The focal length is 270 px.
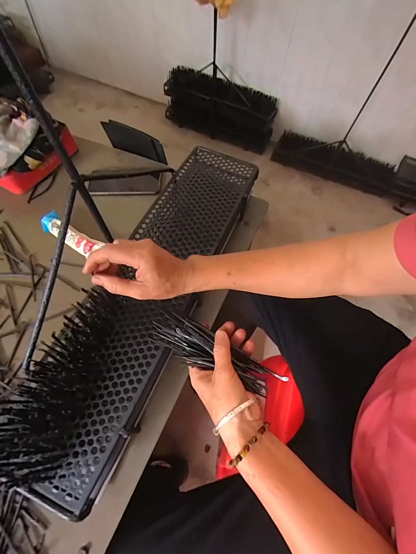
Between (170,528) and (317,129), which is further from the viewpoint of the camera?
(317,129)

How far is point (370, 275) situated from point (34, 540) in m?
0.54

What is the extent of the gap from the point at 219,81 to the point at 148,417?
1.53m

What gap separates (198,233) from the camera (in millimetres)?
466

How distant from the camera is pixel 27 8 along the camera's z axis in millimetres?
1713

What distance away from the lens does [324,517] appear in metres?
0.25

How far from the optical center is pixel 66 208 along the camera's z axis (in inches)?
11.87

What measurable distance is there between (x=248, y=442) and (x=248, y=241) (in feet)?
1.28

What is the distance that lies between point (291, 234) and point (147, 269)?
46.36 inches

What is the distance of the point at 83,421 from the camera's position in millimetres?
331

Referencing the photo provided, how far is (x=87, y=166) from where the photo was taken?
0.68 metres

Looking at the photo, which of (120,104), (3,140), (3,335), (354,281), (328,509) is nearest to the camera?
(328,509)

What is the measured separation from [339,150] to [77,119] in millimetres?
1673

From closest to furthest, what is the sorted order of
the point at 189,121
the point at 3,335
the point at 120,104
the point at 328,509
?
the point at 328,509
the point at 3,335
the point at 189,121
the point at 120,104

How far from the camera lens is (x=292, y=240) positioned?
4.412ft

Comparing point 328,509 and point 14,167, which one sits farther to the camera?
point 14,167

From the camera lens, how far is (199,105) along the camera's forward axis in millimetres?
1442

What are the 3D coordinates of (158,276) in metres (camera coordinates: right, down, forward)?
(-0.059, 0.000, 0.315)

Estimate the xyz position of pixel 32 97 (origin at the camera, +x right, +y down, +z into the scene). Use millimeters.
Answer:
(-146, -150, 222)

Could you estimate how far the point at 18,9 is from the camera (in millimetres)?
1736

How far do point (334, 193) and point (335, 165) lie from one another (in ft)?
0.48

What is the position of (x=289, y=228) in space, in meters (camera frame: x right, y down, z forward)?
(0.416, -0.250, 1.368)
